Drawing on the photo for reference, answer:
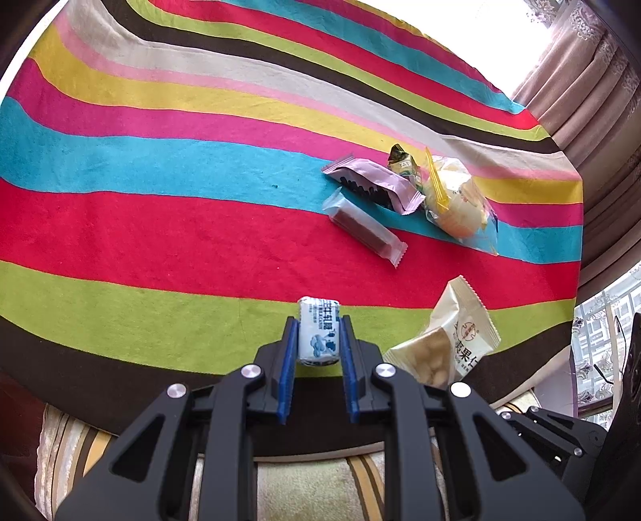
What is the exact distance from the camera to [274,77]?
9.32 inches

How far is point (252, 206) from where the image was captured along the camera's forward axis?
160mm

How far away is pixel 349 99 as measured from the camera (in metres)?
0.278

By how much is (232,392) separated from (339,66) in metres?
0.422

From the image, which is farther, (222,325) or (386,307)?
(386,307)

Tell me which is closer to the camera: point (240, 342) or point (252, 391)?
point (252, 391)

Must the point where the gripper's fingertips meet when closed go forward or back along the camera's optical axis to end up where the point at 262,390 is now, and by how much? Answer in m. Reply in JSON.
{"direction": "back", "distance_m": 0.058}

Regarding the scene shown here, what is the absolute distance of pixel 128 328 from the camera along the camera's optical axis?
0.101m

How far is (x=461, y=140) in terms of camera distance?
0.338m

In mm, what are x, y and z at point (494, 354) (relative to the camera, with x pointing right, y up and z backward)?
(161, -84, -174)

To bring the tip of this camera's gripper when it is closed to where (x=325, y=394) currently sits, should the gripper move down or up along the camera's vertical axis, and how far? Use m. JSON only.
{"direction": "down", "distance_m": 0.037}

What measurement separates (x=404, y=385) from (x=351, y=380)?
0.058 feet

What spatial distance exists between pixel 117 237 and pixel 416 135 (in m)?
0.376

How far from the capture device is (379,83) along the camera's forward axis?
0.323 meters

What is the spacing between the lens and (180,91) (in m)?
0.182

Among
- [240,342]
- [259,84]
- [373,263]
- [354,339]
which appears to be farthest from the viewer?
[259,84]

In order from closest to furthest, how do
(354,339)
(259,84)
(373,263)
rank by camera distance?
(354,339) → (373,263) → (259,84)

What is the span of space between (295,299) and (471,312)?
11.1 centimetres

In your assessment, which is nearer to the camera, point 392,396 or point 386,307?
point 392,396

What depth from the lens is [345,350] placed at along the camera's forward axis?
92mm

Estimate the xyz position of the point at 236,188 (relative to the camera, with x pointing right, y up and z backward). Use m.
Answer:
(-0.059, 0.053, -0.162)

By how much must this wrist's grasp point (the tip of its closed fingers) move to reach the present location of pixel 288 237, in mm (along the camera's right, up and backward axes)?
(-20, 52, -28)

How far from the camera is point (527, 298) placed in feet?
0.778

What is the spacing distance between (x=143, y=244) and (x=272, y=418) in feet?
0.411

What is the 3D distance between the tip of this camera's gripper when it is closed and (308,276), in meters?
0.034

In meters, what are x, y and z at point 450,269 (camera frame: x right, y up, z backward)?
(0.118, -0.005, -0.199)

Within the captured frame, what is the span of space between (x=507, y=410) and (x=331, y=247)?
22.8 cm
